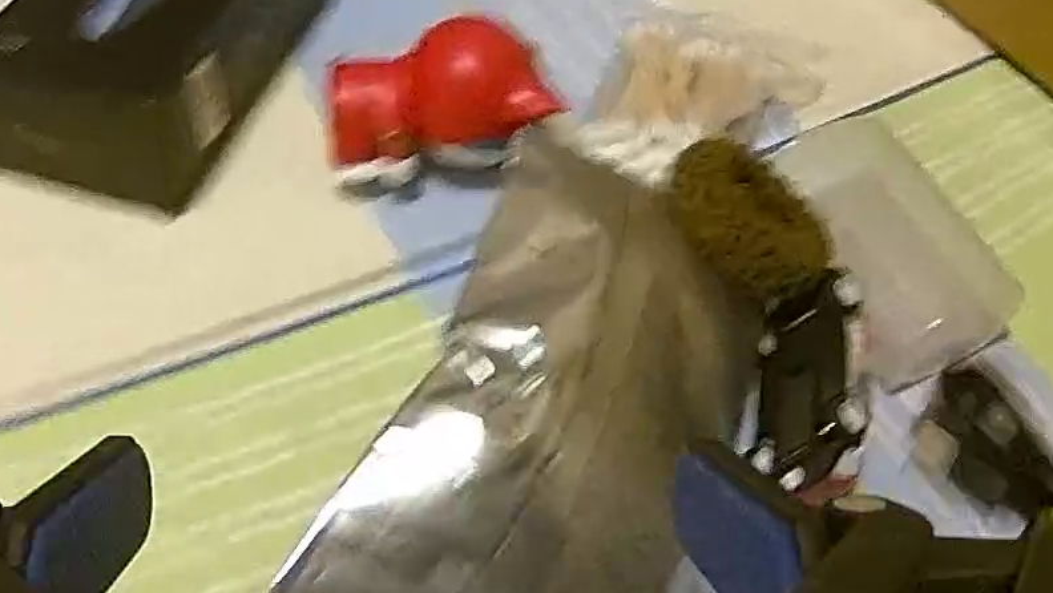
> Which item is bigger in physical size, the red toy or the black box at 134,56?
the black box
> From the viewpoint of the camera, is the black box at 134,56 to the right or left of the red toy?
left
